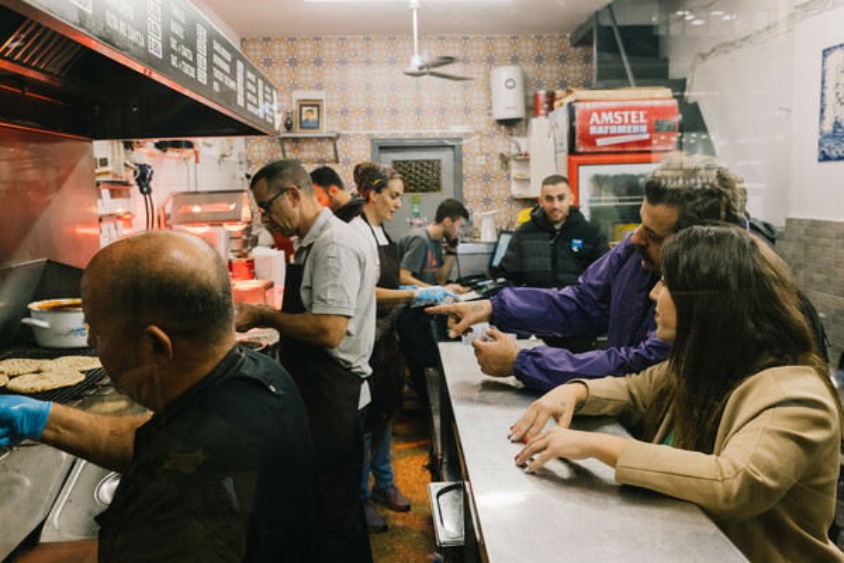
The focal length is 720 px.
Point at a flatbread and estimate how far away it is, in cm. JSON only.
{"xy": [44, 382], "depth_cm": 160.0}
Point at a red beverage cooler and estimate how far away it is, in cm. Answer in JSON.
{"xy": [614, 155], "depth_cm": 419.5}
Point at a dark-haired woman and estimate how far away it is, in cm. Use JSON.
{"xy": [387, 339], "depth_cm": 311.9}
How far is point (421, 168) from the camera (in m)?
3.239
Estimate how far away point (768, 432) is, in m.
1.440
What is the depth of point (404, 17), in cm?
306.6
